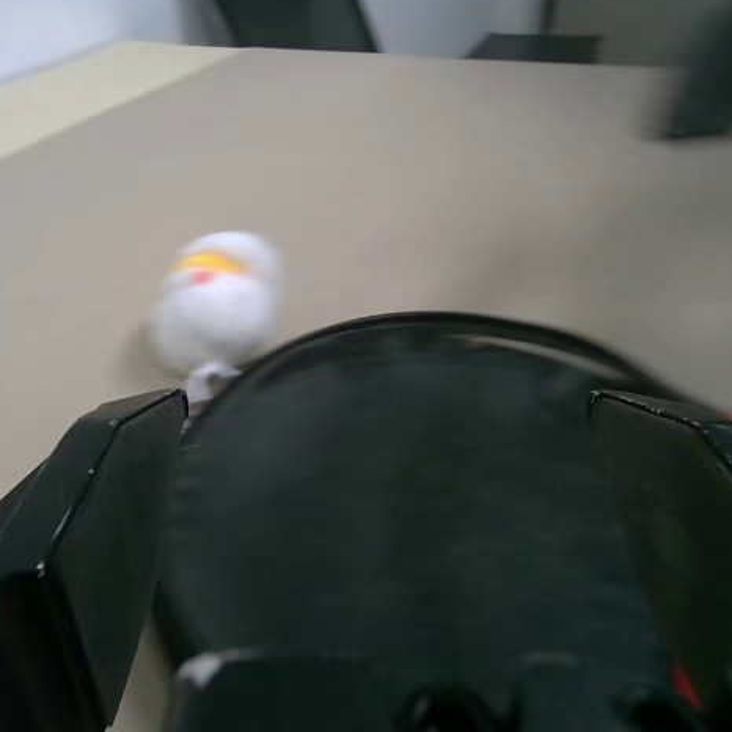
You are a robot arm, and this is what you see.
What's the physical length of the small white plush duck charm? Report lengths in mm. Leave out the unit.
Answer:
72
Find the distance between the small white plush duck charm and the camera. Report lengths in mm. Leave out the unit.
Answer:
252
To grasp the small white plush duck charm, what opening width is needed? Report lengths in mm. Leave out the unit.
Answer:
48
